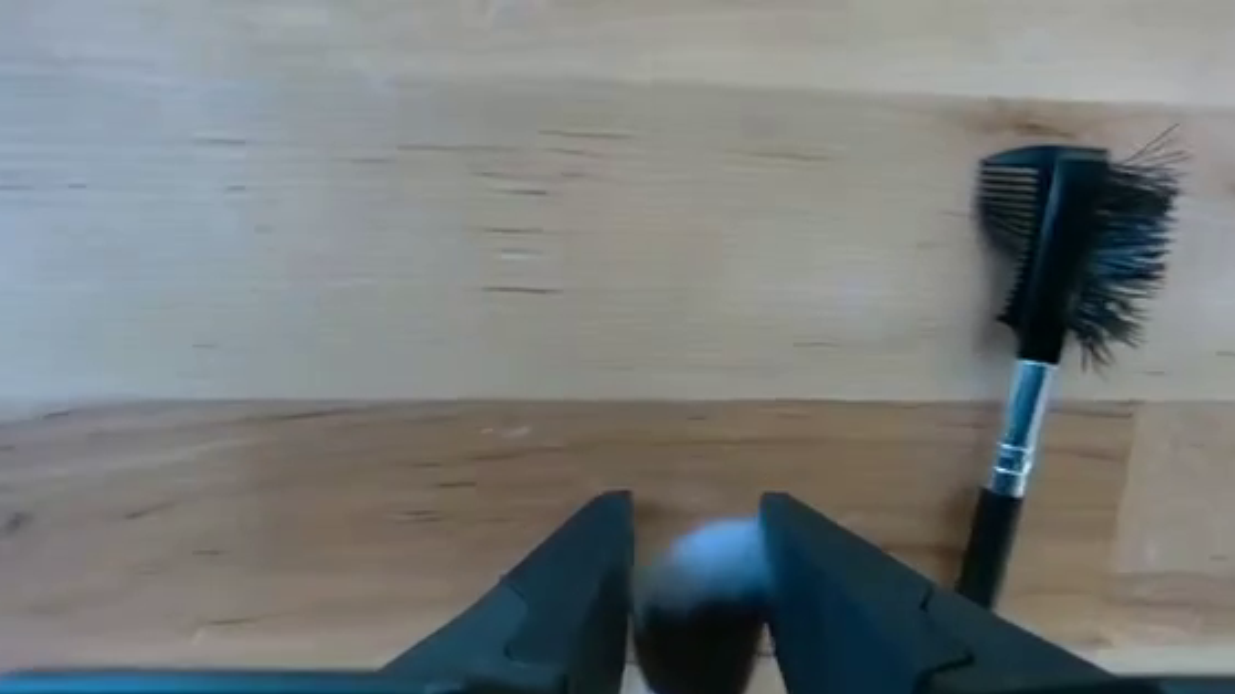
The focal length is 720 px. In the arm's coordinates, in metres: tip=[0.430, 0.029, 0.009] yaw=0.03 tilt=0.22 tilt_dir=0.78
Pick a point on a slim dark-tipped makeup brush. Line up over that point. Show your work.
Slim dark-tipped makeup brush: pixel (699, 631)
Going straight down, the gripper lands at: (705, 530)
Offset right in the picture ≈ -0.004 m
Offset up in the picture ≈ -0.010 m
Picture right, in the arm's axes = (cos(yaw), sin(yaw)) = (cos(0.03), sin(0.03)) = (1.000, 0.030)
Picture up, in the arm's axes = (-sin(yaw), cos(yaw)) = (-0.030, 1.000)
Move = offset right × picture right + offset up × picture up = -0.004 × (1.000, 0.030) + (-0.010) × (-0.030, 1.000) = (-0.004, -0.010) m
Goal = tip + move = (0.430, 0.029) + (-0.004, -0.010) = (0.426, 0.019) m
Distance to move = √((-0.004)² + (-0.010)²) = 0.011 m
Lined up before moving (within 0.02 m)? 0.011 < 0.02, so yes
